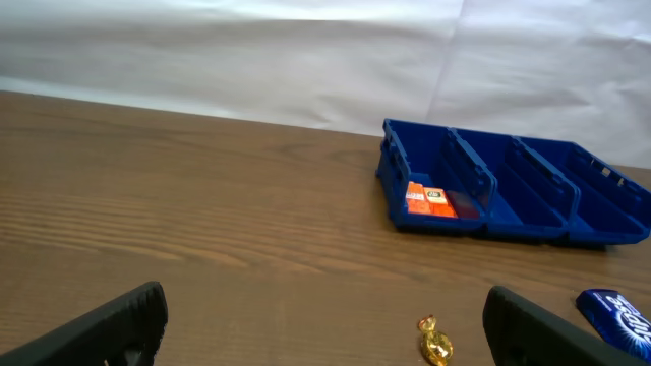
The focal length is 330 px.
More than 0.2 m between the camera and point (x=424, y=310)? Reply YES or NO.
YES
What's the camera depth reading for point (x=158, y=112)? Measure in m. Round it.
0.59 m
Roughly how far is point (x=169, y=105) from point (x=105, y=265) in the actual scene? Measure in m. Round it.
0.37 m
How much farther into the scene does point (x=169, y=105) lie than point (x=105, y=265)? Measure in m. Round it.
0.29 m
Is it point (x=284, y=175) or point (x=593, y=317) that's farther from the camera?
point (x=284, y=175)
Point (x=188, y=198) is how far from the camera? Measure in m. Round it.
0.40 m
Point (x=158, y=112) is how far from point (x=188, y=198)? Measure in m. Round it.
0.28 m
